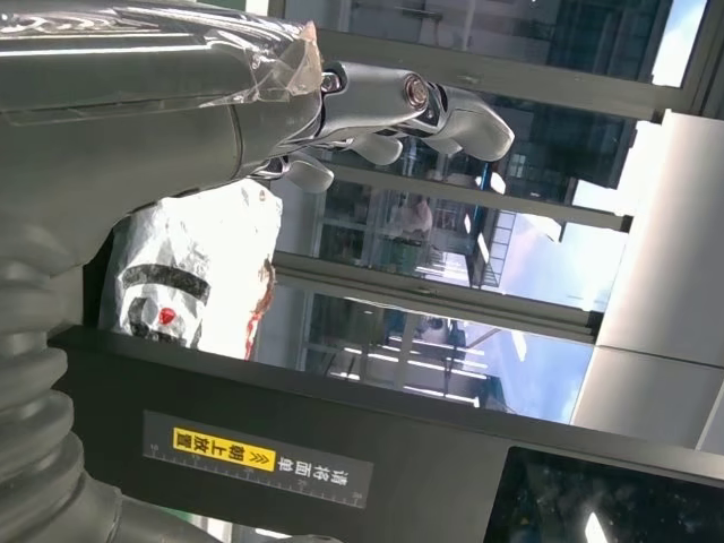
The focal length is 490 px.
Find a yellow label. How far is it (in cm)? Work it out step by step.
Pixel: (223, 449)
Edge pixels: (174, 438), (275, 462)
Apparent span = sqrt((275 - 174)^2 + (462 - 438)^2) = 104 px
True span: about 9.3 cm
Distance from the camera = focal length * true span / apparent span = 490 * 9.3 / 104 = 43.8 cm
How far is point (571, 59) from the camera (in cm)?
208.7
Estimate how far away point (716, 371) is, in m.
2.196
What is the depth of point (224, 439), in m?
0.419
